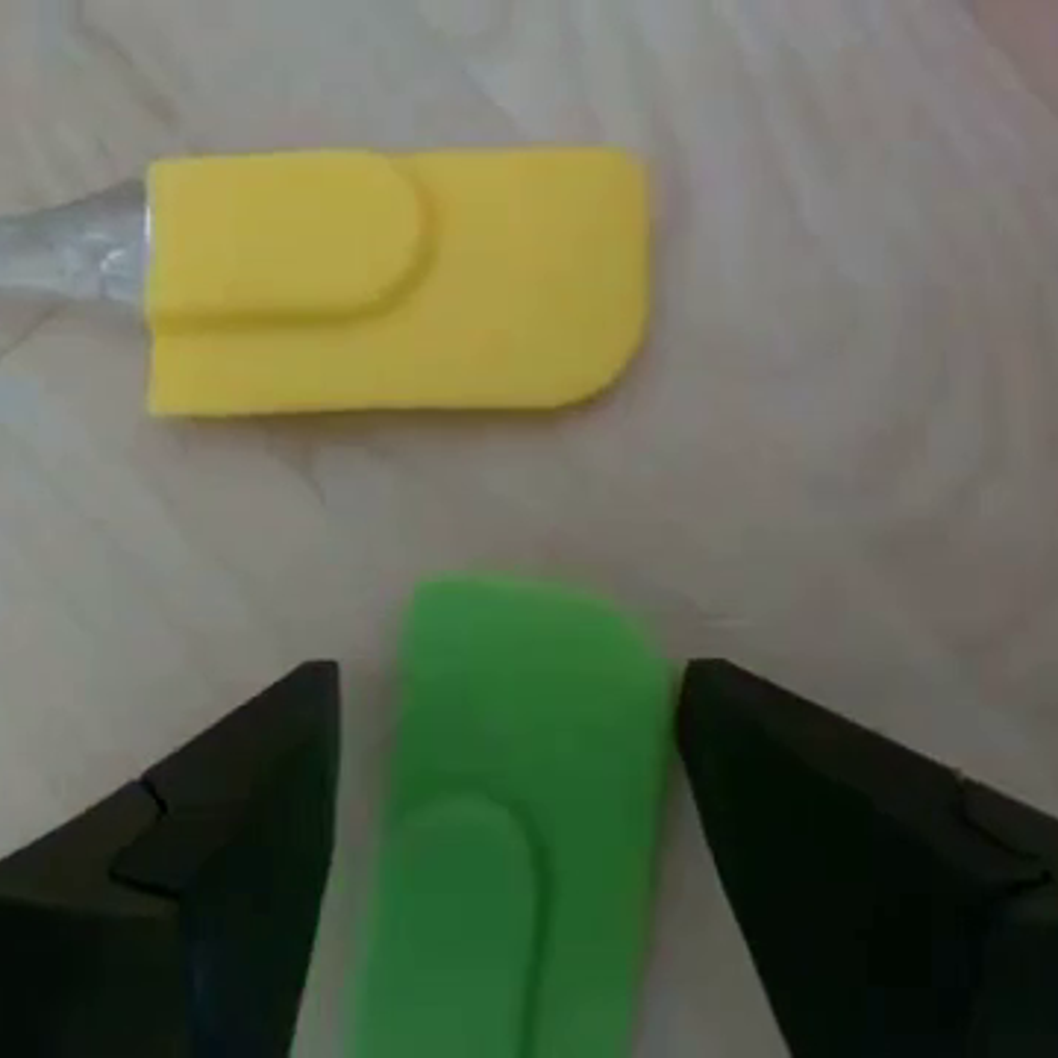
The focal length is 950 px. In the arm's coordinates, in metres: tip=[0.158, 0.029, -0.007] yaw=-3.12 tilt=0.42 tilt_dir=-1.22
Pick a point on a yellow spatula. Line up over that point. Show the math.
Yellow spatula: at (392, 280)
Going straight down, the gripper lands at: (512, 687)
Gap right in the image ≈ -0.014 m
Gap up in the image ≈ 0.049 m
Image right, in the arm's axes = (cos(yaw), sin(yaw)) = (cos(-3.12), sin(-3.12)) = (-1.000, -0.022)
Image up, in the arm's axes = (-sin(yaw), cos(yaw)) = (0.022, -1.000)
Move = gap right · image right + gap up · image up = -0.014 · (-1.000, -0.022) + 0.049 · (0.022, -1.000) = (0.015, -0.049) m
Goal = tip + move = (0.158, 0.029) + (0.015, -0.049) = (0.173, -0.020) m
Length of the move = √(0.015² + (-0.049)²) = 0.051 m
Lined up already (within 0.02 m)? 0.051 ≥ 0.02, so no
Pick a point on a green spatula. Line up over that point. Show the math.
Green spatula: at (536, 780)
Going straight down, the gripper lands at: (512, 687)
Gap right in the image ≈ 0.003 m
Gap up in the image ≈ -0.011 m
Image right, in the arm's axes = (cos(yaw), sin(yaw)) = (cos(-3.12), sin(-3.12)) = (-1.000, -0.022)
Image up, in the arm's axes = (-sin(yaw), cos(yaw)) = (0.022, -1.000)
Move = gap right · image right + gap up · image up = 0.003 · (-1.000, -0.022) + (-0.011) · (0.022, -1.000) = (-0.003, 0.011) m
Goal = tip + move = (0.158, 0.029) + (-0.003, 0.011) = (0.155, 0.040) m
Length of the move = √((-0.003)² + 0.011²) = 0.011 m
Lined up already (within 0.02 m)? 0.011 < 0.02, so yes
